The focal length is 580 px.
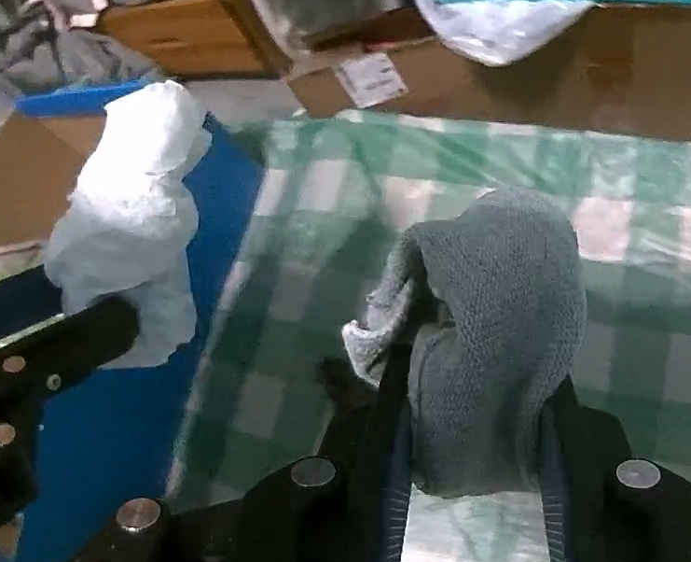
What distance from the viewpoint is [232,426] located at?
0.329 meters

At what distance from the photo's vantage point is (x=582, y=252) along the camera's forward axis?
0.293m

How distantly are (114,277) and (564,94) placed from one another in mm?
532

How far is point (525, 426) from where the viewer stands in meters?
0.099

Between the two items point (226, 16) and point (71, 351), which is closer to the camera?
point (71, 351)

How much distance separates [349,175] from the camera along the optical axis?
0.352 m

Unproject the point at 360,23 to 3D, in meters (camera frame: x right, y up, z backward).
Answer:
(0.011, 0.385, -0.810)

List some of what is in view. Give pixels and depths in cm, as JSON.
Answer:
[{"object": "grey knitted sock", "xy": [499, 298], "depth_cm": 9.9}]

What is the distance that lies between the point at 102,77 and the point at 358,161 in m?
0.826

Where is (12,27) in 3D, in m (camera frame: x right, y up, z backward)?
(-0.663, 0.440, -0.885)

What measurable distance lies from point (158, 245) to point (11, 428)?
7.3cm

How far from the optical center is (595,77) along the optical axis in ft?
1.689

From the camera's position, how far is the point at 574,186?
0.982 ft

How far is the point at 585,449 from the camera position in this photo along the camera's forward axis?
0.264ft

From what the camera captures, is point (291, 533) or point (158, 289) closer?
point (291, 533)

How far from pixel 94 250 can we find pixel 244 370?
7.36 inches

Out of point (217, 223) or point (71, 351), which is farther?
point (217, 223)

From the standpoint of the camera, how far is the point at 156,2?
0.993 metres
